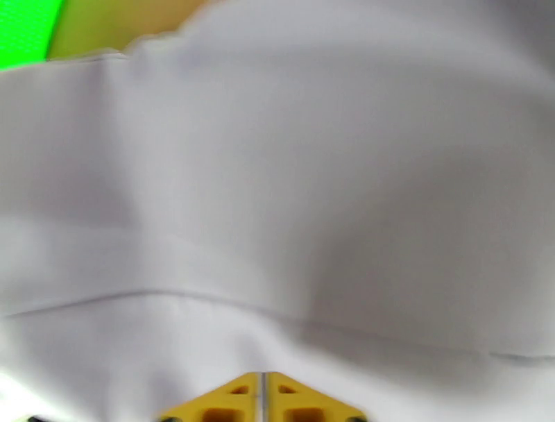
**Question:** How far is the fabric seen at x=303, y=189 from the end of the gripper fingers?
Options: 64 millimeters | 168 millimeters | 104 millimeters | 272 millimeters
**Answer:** 64 millimeters

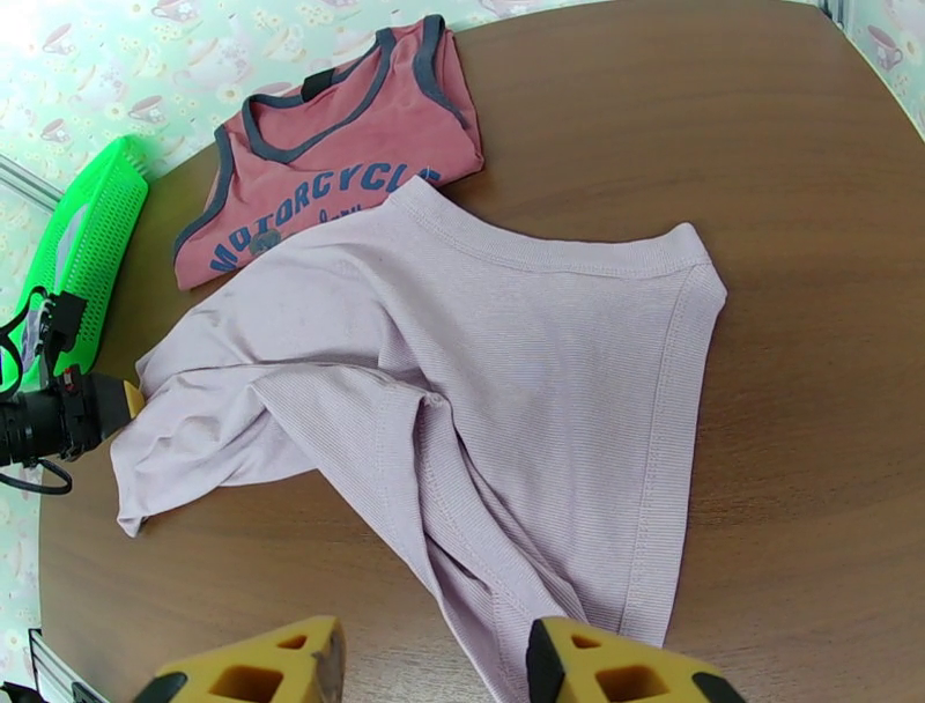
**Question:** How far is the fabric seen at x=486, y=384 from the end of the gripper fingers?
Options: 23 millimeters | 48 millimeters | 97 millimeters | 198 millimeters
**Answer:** 198 millimeters

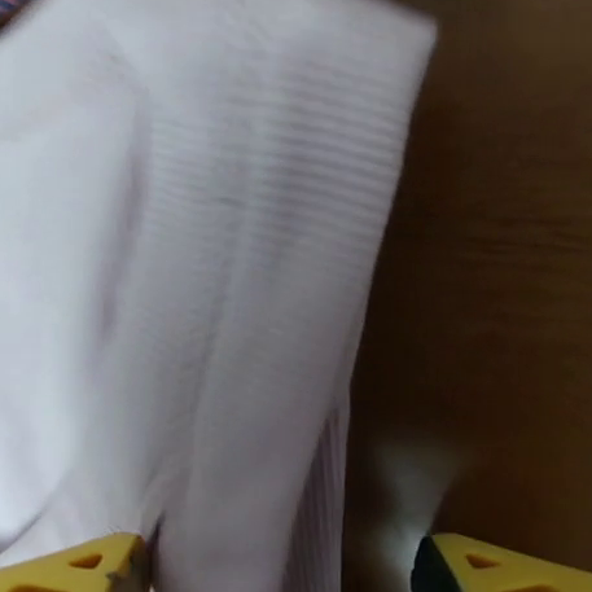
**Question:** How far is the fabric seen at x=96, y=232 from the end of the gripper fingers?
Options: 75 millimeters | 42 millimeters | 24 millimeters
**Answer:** 75 millimeters

